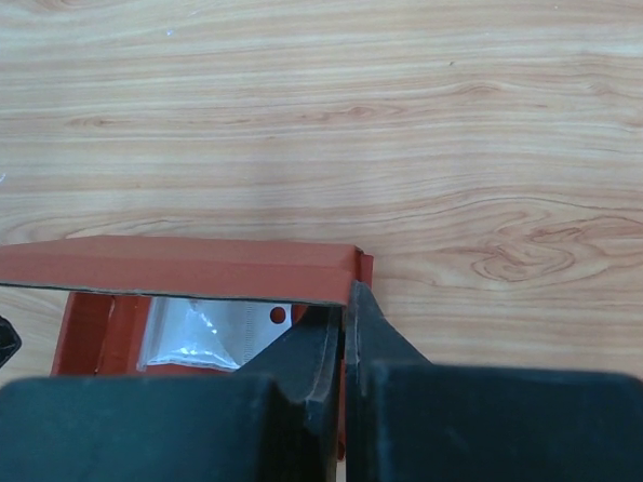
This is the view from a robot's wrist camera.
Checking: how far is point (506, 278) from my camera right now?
209 millimetres.
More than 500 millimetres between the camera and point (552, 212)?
Nope.
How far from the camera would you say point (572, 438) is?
31 millimetres.
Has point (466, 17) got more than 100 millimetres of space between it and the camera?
Yep.
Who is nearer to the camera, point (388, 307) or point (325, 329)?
Point (325, 329).
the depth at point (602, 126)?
222 millimetres.
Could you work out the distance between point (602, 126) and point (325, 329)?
197 millimetres.
